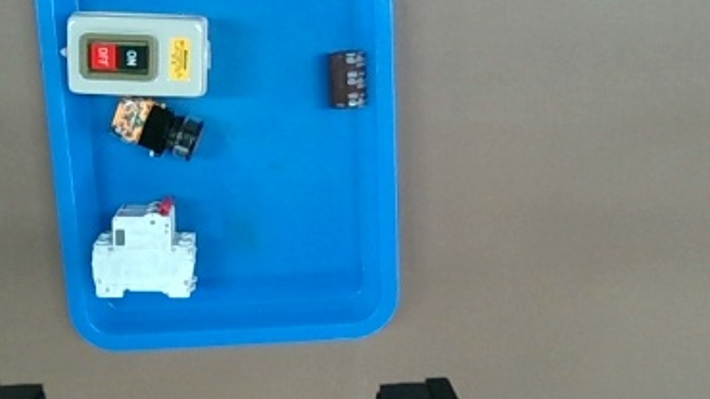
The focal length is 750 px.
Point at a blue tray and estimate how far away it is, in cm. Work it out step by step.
Location: (284, 190)
Opposite edges: (52, 142), (395, 122)
Size in the image = √((395 − 52)² + (142 − 122)²) = 344 px
Actual size ≈ 26.3 cm
Distance from the camera = focal length × actual size ÷ size in the image = 750 × 26.3 ÷ 344 = 57.3 cm
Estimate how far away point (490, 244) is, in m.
0.620
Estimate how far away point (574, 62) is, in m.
0.592
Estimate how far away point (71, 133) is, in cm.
57.3
